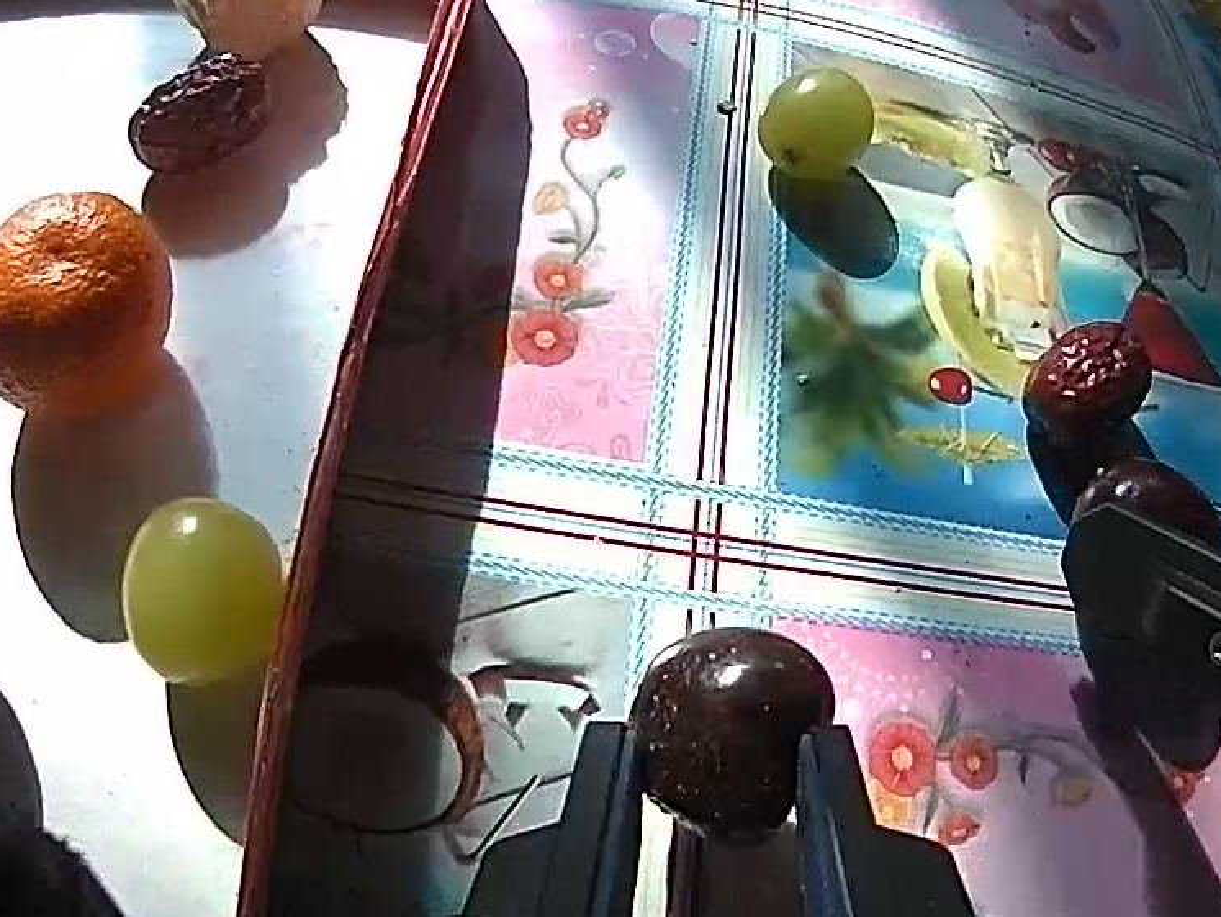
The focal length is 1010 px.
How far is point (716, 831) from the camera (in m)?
0.123
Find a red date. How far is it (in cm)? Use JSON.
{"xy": [215, 105], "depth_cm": 16.2}
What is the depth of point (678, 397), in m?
0.177
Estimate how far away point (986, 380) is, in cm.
19.6
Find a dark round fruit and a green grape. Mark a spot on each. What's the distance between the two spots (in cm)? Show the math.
Dark round fruit: pixel (724, 711), depth ~ 12.1 cm
Green grape: pixel (205, 570), depth ~ 12.0 cm
Offset in the image plane ~ 7.0 cm
Depth offset = 12.1 - 12.0 = 0.1 cm
Straight-line distance = sqrt(offset in the image plane**2 + depth offset**2) = sqrt(7.0**2 + 0.1**2) = 7.0 cm
